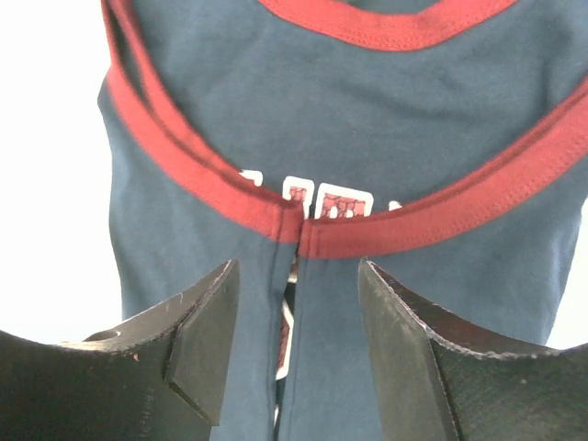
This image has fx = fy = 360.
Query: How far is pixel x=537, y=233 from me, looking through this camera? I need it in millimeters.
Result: Maybe 173mm.
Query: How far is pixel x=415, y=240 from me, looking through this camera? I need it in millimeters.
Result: Maybe 182mm.
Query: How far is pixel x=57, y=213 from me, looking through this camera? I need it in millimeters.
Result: Maybe 245mm.
